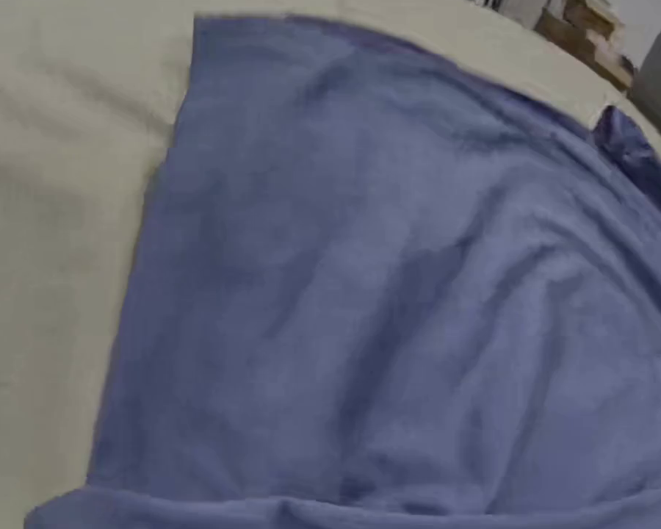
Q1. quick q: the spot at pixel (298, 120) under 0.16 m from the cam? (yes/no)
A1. No.

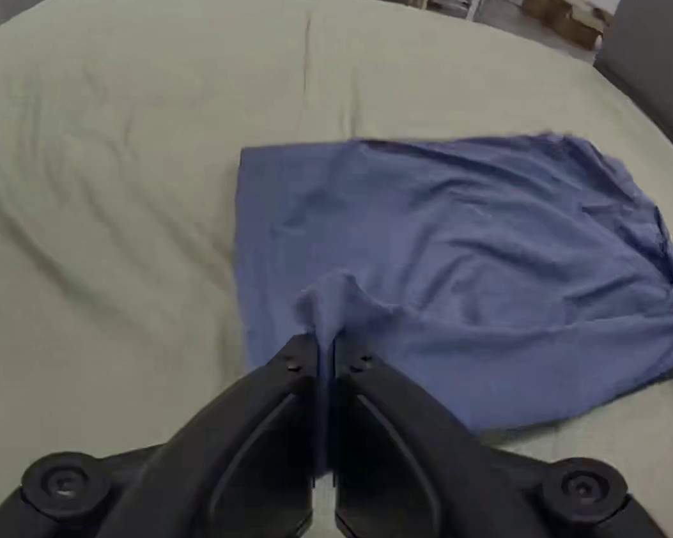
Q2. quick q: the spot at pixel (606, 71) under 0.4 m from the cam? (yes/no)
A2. No.

